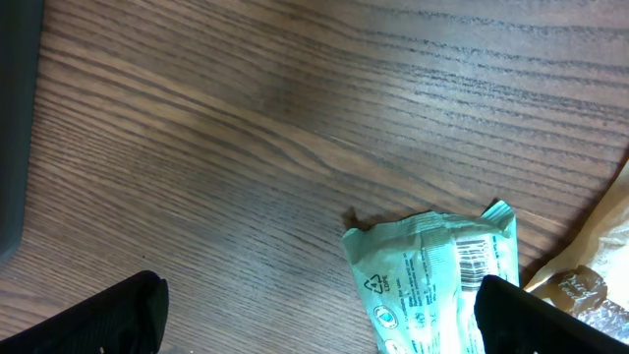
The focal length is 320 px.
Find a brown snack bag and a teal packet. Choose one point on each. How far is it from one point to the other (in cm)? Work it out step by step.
Brown snack bag: pixel (582, 280), depth ≈ 14.2 cm
Teal packet: pixel (423, 259), depth ≈ 14.6 cm
Difference across the image ≈ 7.2 cm
Depth difference = 14.6 − 14.2 = 0.4 cm
Total distance = √(difference across the image² + depth difference²) = √(7.2² + 0.4²) = 7.2 cm
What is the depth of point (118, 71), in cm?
15.9
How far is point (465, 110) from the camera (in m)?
0.146
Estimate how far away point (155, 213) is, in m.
0.180
